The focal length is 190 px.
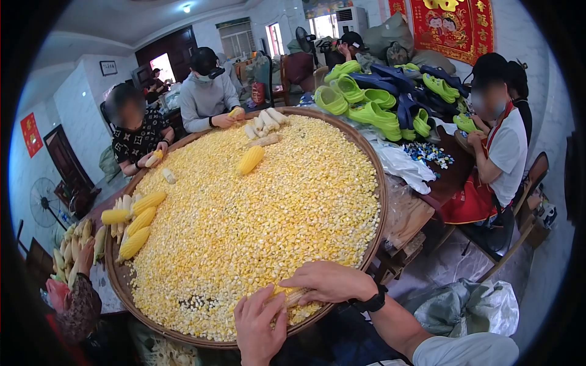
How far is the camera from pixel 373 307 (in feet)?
0.874

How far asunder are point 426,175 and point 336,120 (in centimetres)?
47.2

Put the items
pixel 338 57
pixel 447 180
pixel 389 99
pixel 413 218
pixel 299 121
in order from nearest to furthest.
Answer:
1. pixel 413 218
2. pixel 447 180
3. pixel 389 99
4. pixel 299 121
5. pixel 338 57

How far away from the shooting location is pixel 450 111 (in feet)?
2.946

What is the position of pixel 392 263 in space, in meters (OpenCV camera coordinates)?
(0.325, 0.280, 0.512)

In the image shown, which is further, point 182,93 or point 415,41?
point 415,41

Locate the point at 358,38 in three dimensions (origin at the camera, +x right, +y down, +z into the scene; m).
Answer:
(0.525, -1.156, 1.154)

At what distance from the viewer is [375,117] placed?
28.74 inches

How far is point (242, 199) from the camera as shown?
0.610 metres

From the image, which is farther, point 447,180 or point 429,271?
point 429,271

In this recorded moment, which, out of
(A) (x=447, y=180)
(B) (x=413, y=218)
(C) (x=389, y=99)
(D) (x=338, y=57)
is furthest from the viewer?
(D) (x=338, y=57)

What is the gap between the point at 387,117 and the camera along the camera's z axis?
0.713 metres

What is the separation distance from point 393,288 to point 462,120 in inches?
42.81

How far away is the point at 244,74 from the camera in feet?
14.740

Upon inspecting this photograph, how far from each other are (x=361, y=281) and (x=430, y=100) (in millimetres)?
1324

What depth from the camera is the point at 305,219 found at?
51.9 cm

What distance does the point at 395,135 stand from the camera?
2.550 ft

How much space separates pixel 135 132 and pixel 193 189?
77.5 centimetres

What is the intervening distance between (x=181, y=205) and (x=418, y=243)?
846 mm

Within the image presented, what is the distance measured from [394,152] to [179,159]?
1.030 metres

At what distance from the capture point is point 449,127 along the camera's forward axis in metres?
0.780

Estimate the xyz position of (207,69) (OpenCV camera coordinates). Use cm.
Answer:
(-50.9, -64.6, 87.5)

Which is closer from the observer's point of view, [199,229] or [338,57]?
[199,229]
